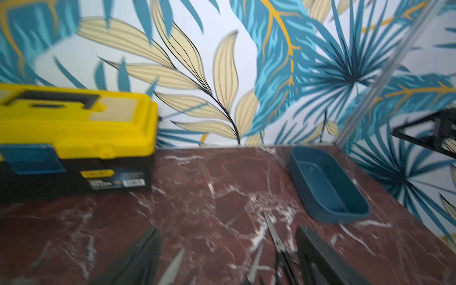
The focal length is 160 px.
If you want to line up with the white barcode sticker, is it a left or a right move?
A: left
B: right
A
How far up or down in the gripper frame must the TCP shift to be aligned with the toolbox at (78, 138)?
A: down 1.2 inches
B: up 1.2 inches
A
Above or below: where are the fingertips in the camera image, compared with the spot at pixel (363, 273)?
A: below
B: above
B
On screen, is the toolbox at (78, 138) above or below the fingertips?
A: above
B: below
A
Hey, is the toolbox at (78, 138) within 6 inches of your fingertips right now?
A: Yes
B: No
B
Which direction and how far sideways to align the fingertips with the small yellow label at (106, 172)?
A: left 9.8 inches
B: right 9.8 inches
A
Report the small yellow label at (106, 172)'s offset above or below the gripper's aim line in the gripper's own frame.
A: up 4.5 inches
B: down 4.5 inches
B
